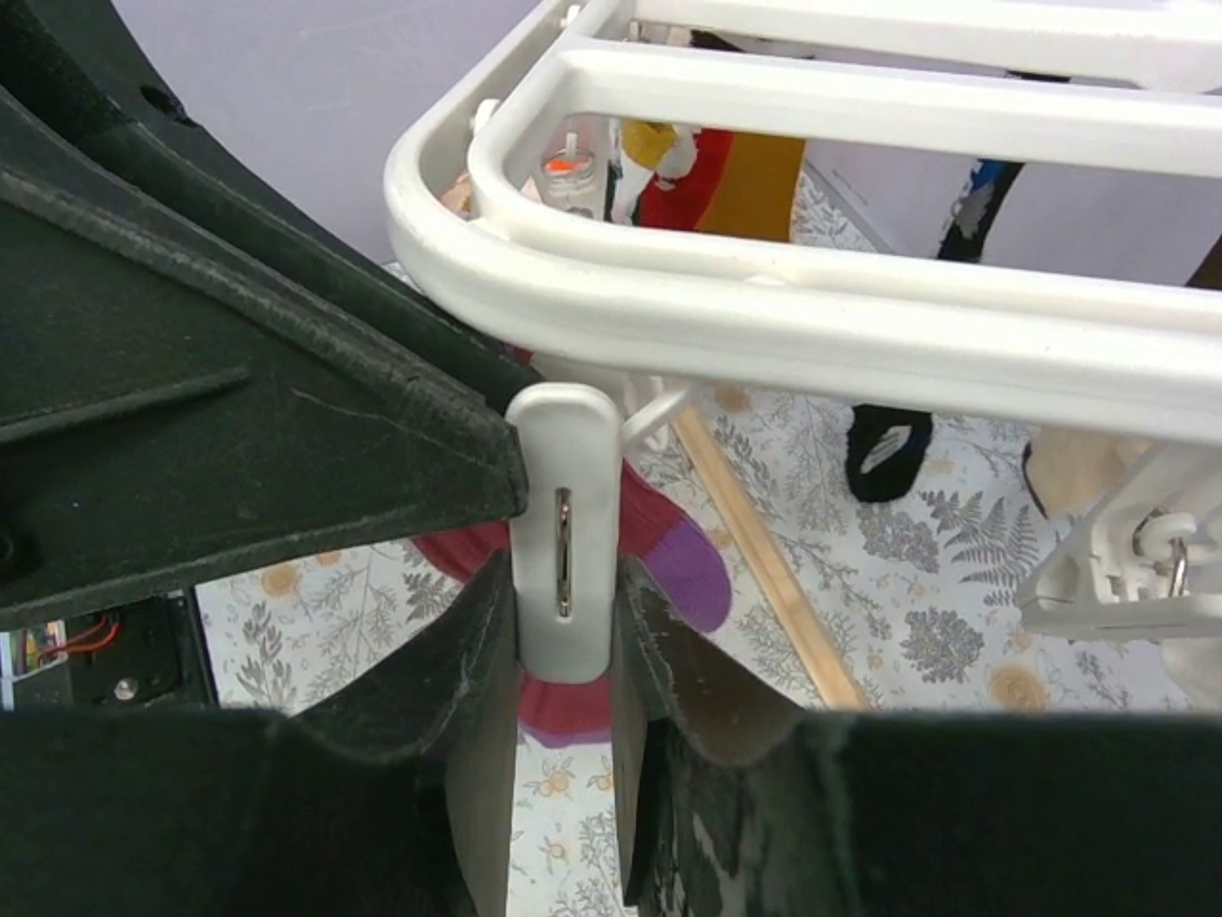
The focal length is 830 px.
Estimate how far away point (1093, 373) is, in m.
0.093
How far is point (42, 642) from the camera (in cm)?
59.7
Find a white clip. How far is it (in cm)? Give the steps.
Pixel: (560, 411)
Edge pixels: (510, 533), (617, 533)
Apparent span = 617 - 510 = 107 px
Physical span ≈ 1.5 cm
Depth = focal length · physical span / apparent span = 830 · 1.5 / 107 = 11.6 cm
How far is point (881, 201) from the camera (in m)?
0.846
